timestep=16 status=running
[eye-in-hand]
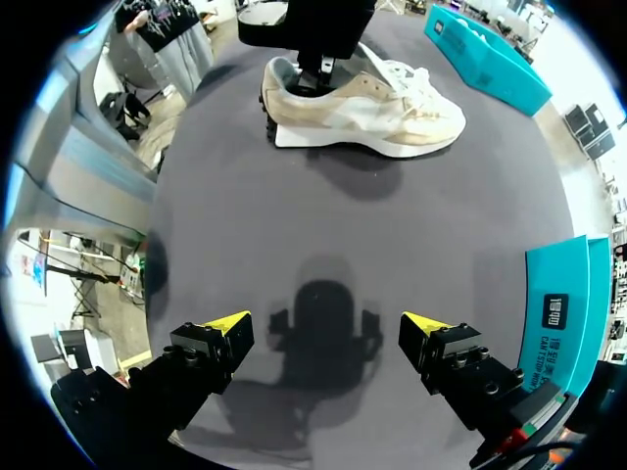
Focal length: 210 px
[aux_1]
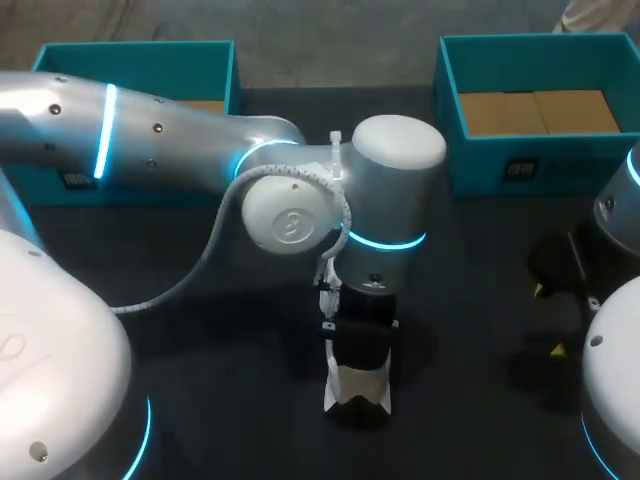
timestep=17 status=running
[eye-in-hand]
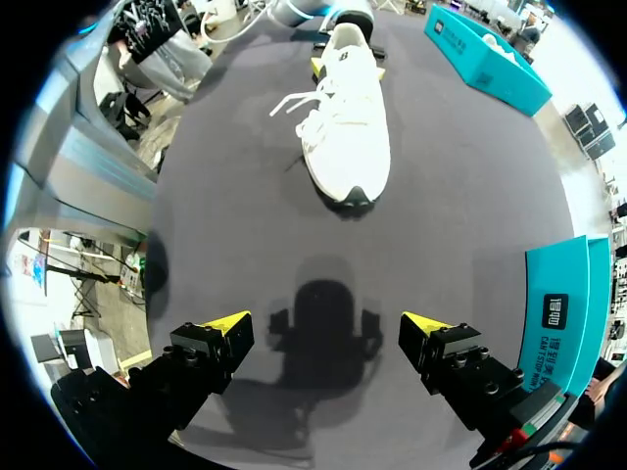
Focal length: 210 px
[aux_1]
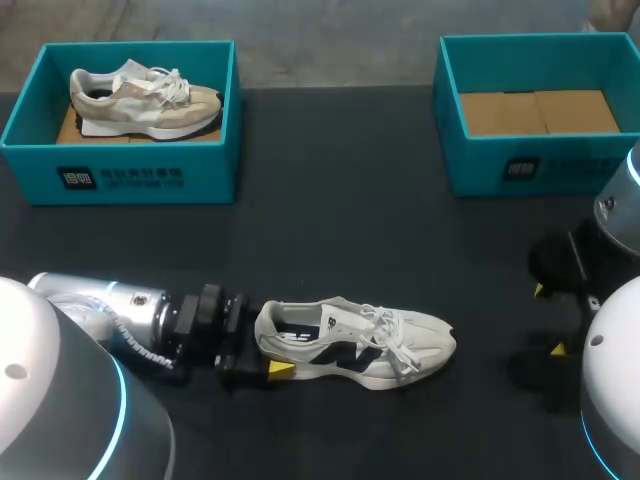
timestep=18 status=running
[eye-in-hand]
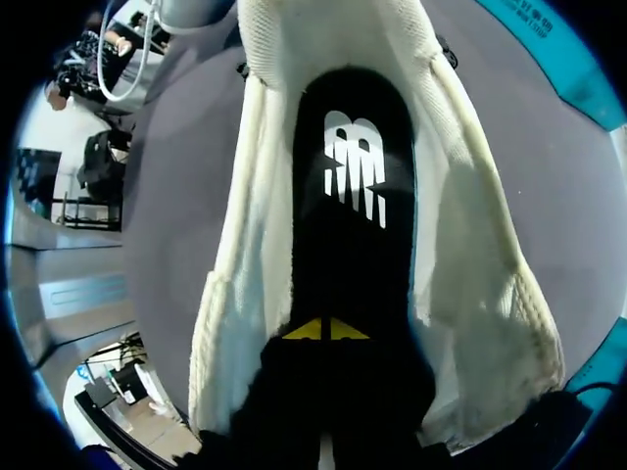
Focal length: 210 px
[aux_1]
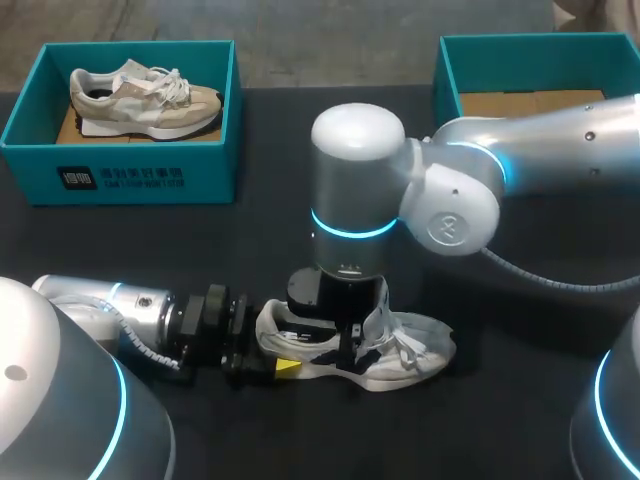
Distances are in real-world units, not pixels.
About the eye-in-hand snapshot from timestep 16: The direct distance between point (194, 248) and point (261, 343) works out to 154 millimetres.
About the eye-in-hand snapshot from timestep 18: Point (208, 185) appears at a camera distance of 152 millimetres.
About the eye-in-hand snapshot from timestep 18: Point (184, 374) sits 167 millimetres from the camera.
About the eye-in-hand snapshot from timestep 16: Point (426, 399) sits 201 millimetres from the camera.
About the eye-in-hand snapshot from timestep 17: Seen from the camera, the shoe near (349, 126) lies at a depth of 191 millimetres.
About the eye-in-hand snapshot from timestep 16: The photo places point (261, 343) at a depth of 219 millimetres.
